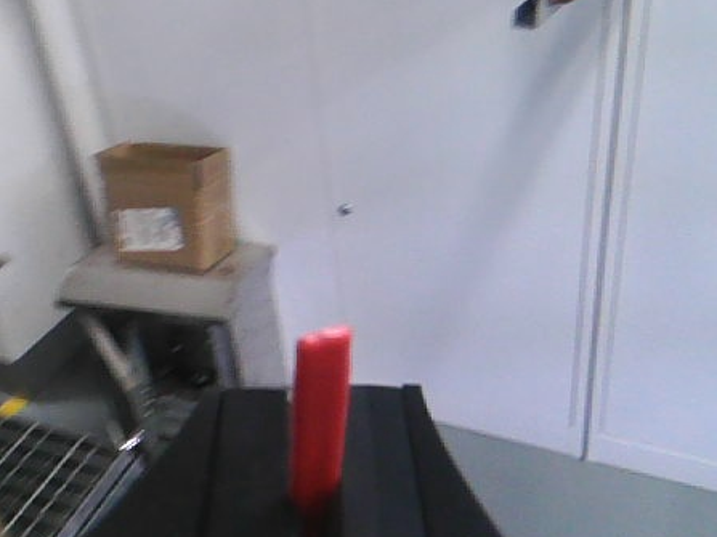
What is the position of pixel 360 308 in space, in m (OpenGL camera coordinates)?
(0.003, -0.073, -1.453)

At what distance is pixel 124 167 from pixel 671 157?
2.782 ft

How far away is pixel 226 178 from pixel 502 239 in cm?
48.3

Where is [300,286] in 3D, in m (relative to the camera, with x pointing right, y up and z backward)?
(-0.108, -0.033, -1.482)

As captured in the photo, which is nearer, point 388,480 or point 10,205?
point 388,480

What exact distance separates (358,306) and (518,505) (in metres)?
0.433

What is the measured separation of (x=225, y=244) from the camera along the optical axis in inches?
55.01

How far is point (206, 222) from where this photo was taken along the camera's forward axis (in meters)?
1.323

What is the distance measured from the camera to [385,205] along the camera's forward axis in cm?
129.7

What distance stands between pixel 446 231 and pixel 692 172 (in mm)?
370

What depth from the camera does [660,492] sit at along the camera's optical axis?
4.516 ft

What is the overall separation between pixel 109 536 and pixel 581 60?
105.1 centimetres

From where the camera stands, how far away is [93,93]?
1420 millimetres

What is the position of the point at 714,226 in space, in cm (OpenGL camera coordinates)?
(47.5, 5.7, -109.3)

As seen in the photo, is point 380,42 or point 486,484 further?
point 486,484

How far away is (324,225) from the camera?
1371mm

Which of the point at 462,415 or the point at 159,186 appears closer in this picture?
the point at 159,186

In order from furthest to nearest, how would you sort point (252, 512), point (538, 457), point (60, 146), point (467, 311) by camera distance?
point (60, 146) > point (538, 457) > point (467, 311) > point (252, 512)

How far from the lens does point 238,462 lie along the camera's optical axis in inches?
3.93

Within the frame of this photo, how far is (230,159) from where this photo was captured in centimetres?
137.1

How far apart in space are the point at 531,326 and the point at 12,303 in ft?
3.334

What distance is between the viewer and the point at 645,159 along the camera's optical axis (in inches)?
42.34

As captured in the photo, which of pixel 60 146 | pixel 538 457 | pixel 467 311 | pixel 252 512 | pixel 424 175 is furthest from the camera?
pixel 60 146
